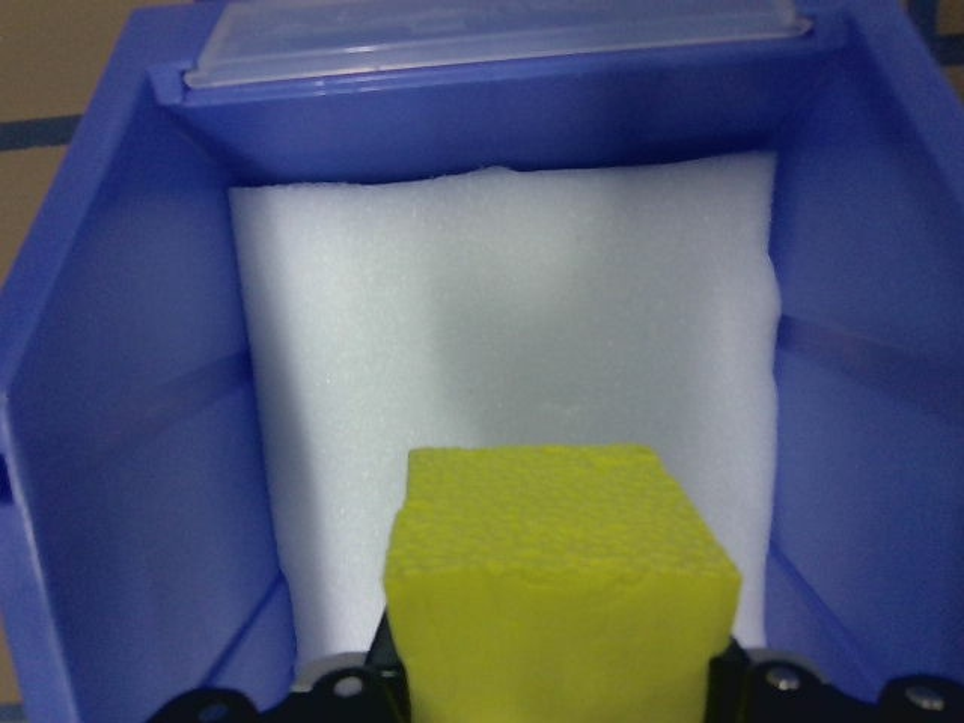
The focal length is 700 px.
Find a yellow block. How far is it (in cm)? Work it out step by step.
Pixel: (561, 580)
Opposite edges: (386, 583), (740, 583)
Size in pixels = 740 - 386 = 354 px
Physical size ≈ 5.8 cm
Depth = focal length * physical size / size in pixels = 700 * 5.8 / 354 = 11.5 cm
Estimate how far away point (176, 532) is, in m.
0.188
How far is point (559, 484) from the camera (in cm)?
14.1
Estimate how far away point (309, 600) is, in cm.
24.8
